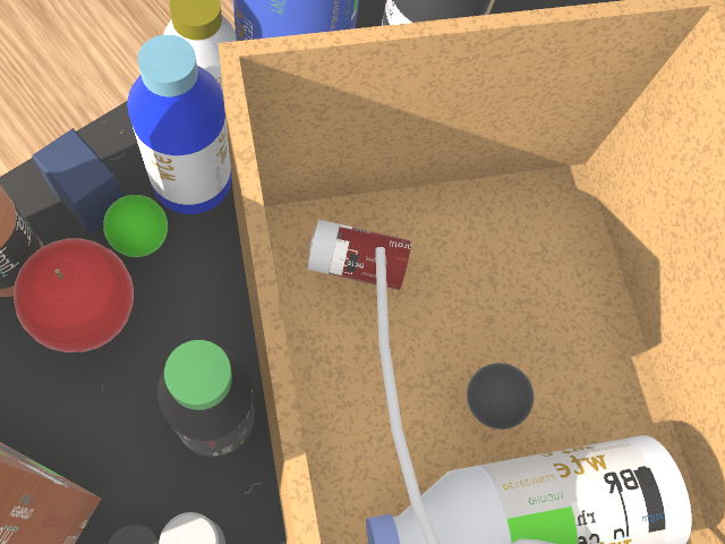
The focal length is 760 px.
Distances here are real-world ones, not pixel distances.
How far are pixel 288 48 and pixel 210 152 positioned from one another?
10.8 centimetres

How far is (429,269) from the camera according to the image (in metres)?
0.512

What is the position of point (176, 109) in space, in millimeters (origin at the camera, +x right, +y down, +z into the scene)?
(-101, -88, 409)

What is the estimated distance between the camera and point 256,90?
386 mm

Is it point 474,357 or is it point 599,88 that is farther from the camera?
point 474,357

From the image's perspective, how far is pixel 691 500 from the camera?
0.477 m

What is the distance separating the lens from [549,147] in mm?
518

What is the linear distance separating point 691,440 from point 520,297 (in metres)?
0.133

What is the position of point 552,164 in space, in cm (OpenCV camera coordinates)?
(13.4, -7.5, 54.5)

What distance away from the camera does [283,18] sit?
46.0 centimetres

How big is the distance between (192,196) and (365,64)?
0.160 m

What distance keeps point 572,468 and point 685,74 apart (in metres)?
0.224

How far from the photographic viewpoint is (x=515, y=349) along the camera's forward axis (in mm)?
499

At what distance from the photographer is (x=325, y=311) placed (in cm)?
49.3

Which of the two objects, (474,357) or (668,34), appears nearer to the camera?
(668,34)

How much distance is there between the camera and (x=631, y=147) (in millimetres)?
492

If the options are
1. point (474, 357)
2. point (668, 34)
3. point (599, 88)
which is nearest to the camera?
point (668, 34)

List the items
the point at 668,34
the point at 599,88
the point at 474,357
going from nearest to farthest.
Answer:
the point at 668,34, the point at 599,88, the point at 474,357

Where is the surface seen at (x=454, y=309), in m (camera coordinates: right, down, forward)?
(0.060, 0.025, 0.503)

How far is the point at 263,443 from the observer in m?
0.462

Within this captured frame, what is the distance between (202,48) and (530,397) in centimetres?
28.6

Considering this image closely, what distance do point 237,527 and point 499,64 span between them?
0.300 metres
